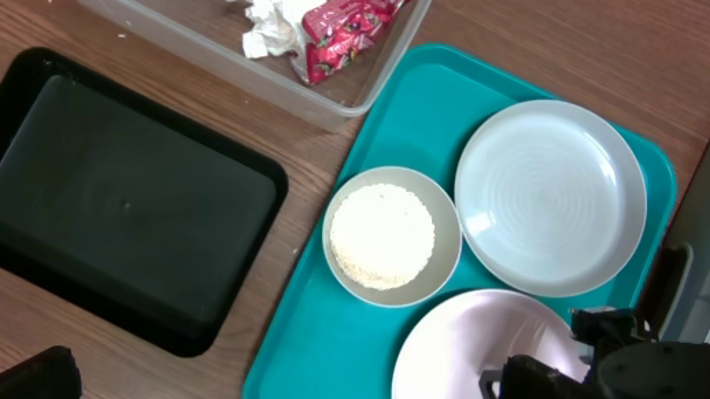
Moving the black tray at [102, 195] away from the photo's centre by pulling: which side is the puller on, left or right?
left

Turning the camera which way, left or right, would fail to move the black tray at [102, 195] toward the centre of the frame?
right

